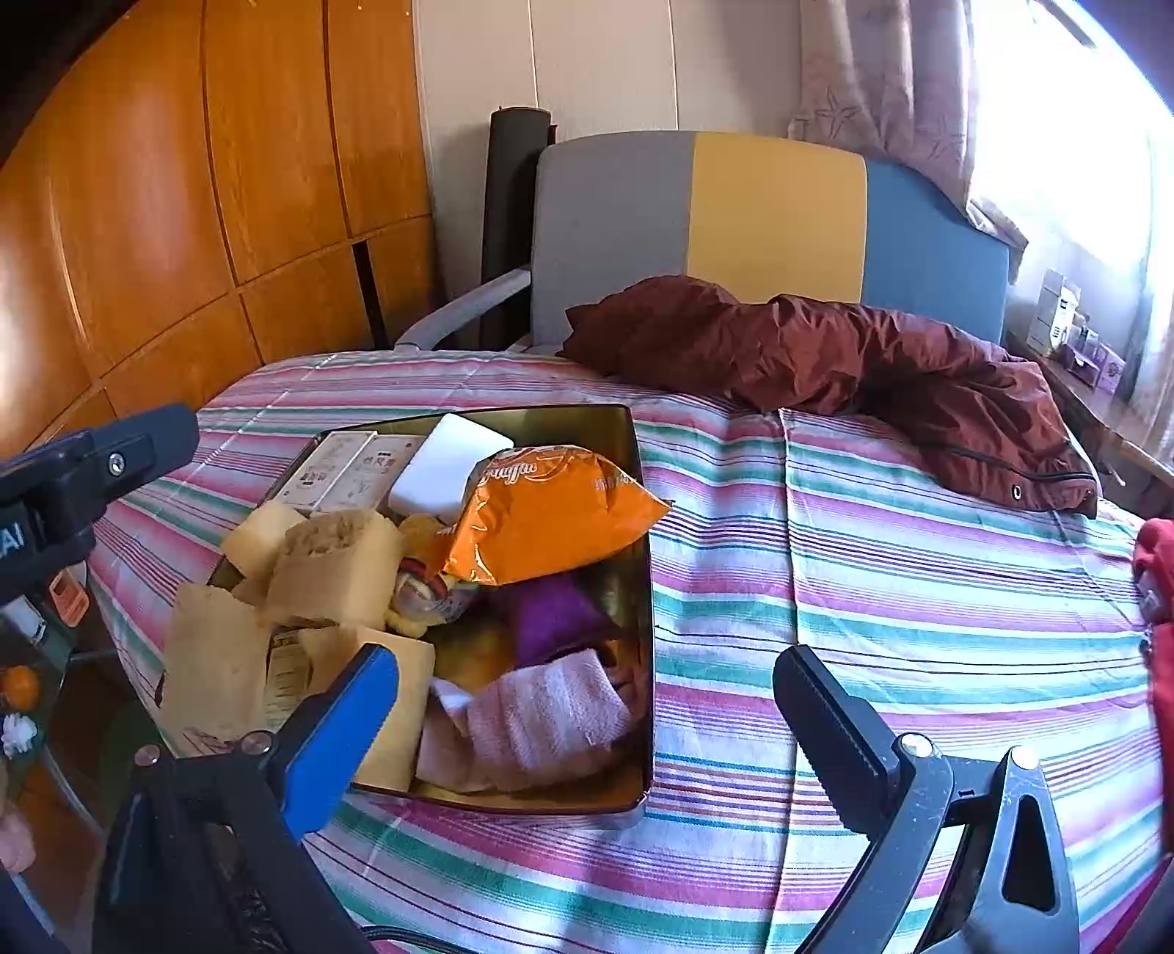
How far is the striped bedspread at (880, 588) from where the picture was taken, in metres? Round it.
It's about 0.25 m away.
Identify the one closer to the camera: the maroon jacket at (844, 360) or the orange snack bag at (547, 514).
The orange snack bag.
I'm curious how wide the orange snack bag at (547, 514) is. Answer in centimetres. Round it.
Approximately 6 cm.
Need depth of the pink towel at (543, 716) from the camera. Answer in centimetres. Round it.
Maybe 16 cm.
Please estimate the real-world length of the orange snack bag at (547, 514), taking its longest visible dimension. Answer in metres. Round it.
Estimated 0.09 m.
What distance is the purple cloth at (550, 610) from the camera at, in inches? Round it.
8 in from the camera.
